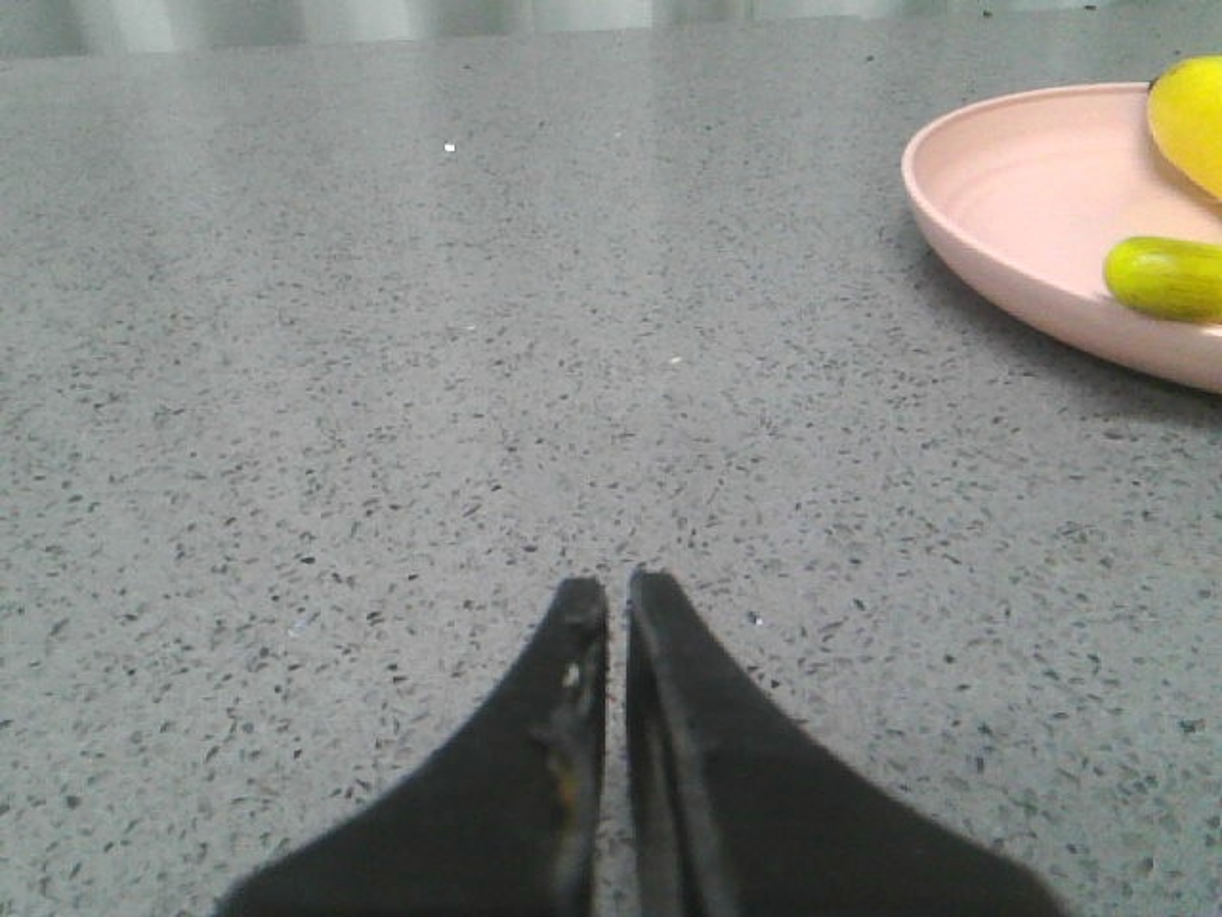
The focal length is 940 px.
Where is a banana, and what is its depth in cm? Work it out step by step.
Position in the image: (1186, 96)
Edges: (1183, 60), (1183, 172)
Size in the image = 172 - 60 = 112 px
Real size ≈ 4.0 cm
Distance = focal length · real size / size in the image = 940 · 4.0 / 112 = 33.6 cm
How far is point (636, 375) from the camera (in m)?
0.252
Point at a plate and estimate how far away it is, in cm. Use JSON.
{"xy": [1024, 182], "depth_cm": 33.6}
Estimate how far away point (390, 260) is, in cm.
31.9
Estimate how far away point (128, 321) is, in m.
0.289
